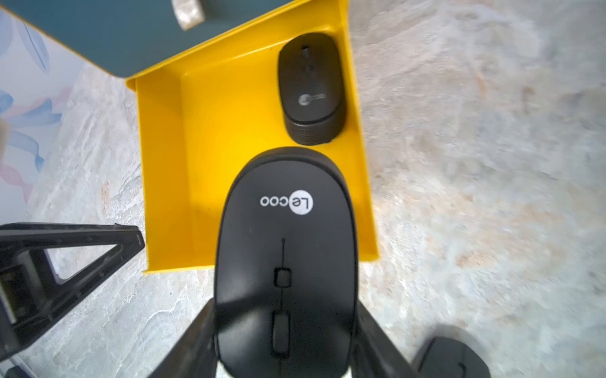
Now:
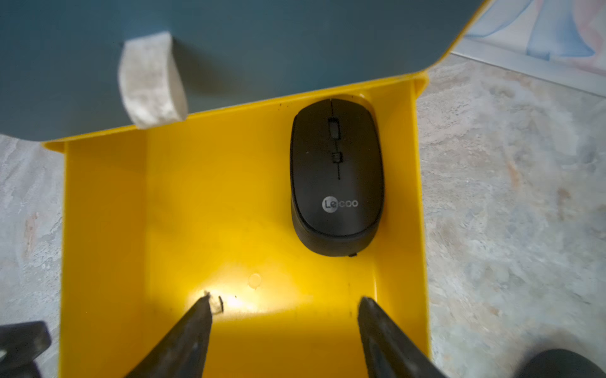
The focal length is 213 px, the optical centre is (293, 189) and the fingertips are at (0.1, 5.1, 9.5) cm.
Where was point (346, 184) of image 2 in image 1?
[315, 83]
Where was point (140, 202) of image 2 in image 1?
[181, 138]
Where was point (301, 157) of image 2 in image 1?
[285, 76]
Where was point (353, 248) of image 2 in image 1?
[326, 133]
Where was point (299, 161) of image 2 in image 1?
[283, 79]
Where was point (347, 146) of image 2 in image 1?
[315, 60]
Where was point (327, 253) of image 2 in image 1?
[310, 142]
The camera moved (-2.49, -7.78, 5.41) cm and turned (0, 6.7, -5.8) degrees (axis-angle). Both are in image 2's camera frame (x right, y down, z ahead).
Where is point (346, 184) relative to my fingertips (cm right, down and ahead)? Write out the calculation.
Same point in image 1: (315, 83)
Lens distortion: small, but non-square pixels can throw off triangulation
Depth by eye: about 13.7 cm
Right of the camera = (x - centre x) * depth / focal length = (346 - 293) * 13.7 / 213 = 3.4 cm
Down from the camera = (y - centre y) * depth / focal length = (184 - 189) * 13.7 / 213 = -0.3 cm
From the fingertips = (right, down, depth) - fingertips = (3.4, -0.3, 13.7) - (0.1, 5.1, 9.5) = (3.3, -5.4, 4.2) cm
If I closed now, would that point be between the fingertips? no
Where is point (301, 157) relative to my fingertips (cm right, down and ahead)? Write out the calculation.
Same point in image 1: (285, 76)
Lens distortion: small, but non-square pixels can throw off triangulation
Depth by eye: about 14.5 cm
Right of the camera: about 0.6 cm
Down from the camera: about -2.0 cm
From the fingertips = (right, down, depth) - fingertips = (0.6, -2.0, 14.5) - (0.1, 5.1, 9.5) = (0.5, -7.1, 5.0) cm
If I closed now, would that point be between the fingertips? no
